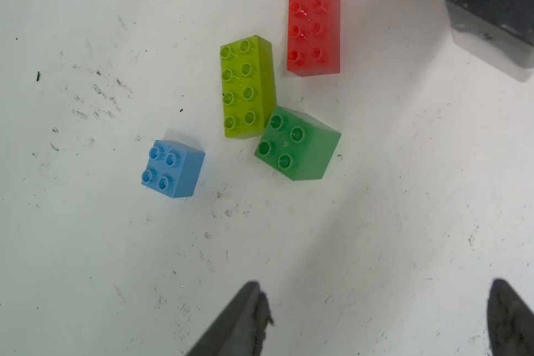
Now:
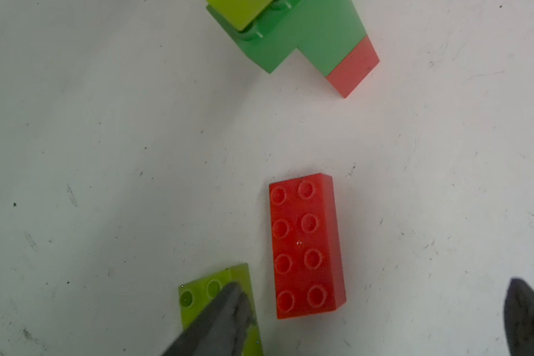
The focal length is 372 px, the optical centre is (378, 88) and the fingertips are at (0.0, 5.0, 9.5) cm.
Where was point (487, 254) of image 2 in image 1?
[453, 46]
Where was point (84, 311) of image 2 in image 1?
[156, 69]
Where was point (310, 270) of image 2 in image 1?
[314, 38]
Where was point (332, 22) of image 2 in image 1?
out of view
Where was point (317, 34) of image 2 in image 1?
out of view
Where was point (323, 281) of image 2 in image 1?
[322, 45]
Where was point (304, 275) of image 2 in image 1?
[309, 40]
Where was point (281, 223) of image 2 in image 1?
[297, 6]
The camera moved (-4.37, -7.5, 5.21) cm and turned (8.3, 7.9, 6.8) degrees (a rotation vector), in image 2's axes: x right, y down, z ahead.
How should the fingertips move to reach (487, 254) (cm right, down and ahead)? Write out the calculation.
Same point in image 1: (453, 46)
Lens distortion: small, but non-square pixels can throw off triangulation
Depth by eye ~ 19.3 cm
Right of the camera ~ 5.7 cm
Down from the camera ~ 8.1 cm
Offset = (right, down, depth) - fingertips = (5.7, 8.1, 19.3) - (0.0, 5.0, 9.5) = (5.7, 3.1, 9.8) cm
If I closed now, would that point be between the fingertips? no
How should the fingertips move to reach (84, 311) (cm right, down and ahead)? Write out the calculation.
Same point in image 1: (156, 69)
Lens distortion: small, but non-square pixels can throw off triangulation
Depth by eye ~ 22.7 cm
Right of the camera ~ -18.0 cm
Down from the camera ~ 12.8 cm
Offset = (right, down, depth) - fingertips = (-18.0, 12.8, 22.7) - (0.0, 5.0, 9.5) = (-18.0, 7.8, 13.2) cm
If I closed now, would that point be between the fingertips? no
